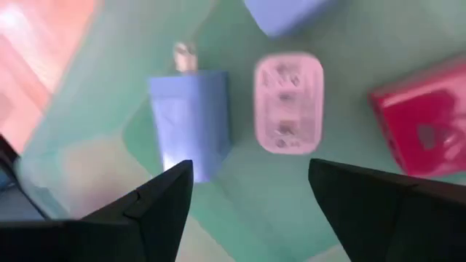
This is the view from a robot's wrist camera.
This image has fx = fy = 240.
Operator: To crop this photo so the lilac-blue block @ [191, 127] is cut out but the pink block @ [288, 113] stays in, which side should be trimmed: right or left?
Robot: Left.
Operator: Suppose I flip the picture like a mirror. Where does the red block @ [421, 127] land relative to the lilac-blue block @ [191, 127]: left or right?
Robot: Left.
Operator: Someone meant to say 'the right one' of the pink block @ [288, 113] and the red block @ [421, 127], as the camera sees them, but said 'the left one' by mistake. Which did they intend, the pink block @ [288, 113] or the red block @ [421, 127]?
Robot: The red block.
